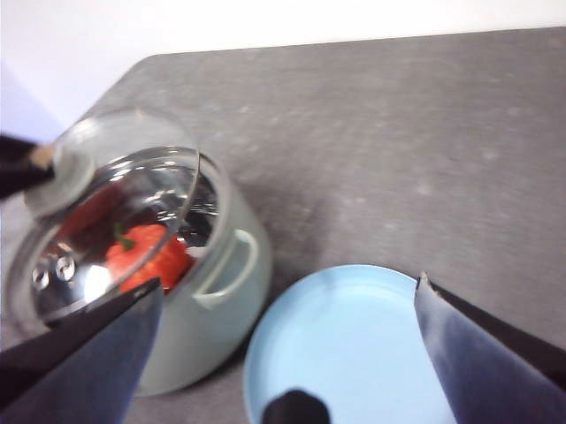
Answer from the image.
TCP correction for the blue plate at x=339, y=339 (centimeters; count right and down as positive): [4.9, 18.7]
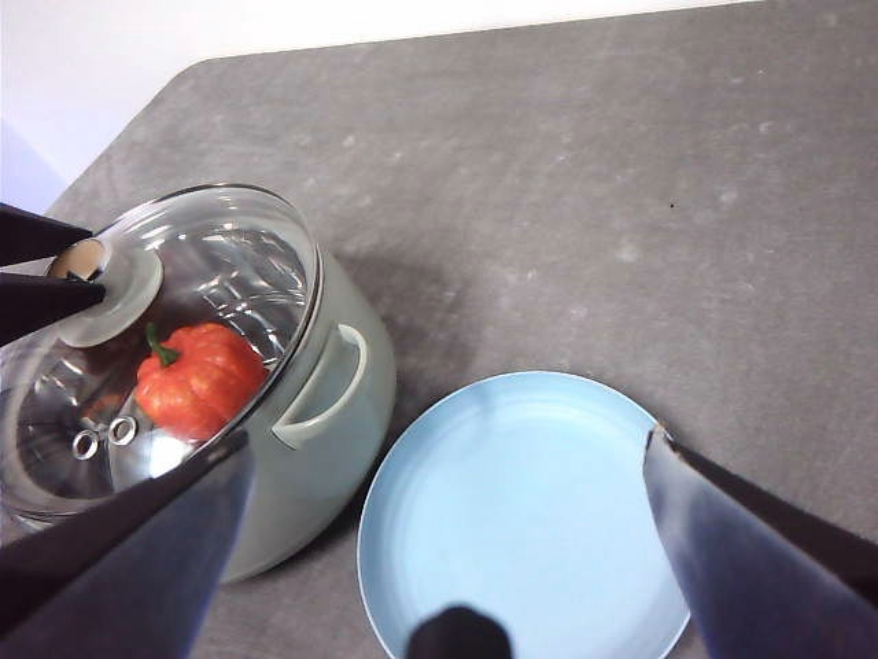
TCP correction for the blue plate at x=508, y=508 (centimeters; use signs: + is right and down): [3.7, 17.3]
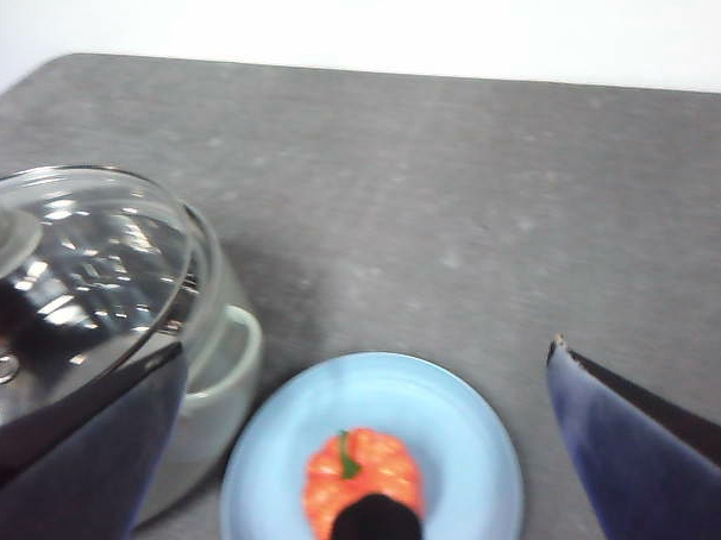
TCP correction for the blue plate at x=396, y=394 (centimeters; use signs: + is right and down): [2.4, 18.8]
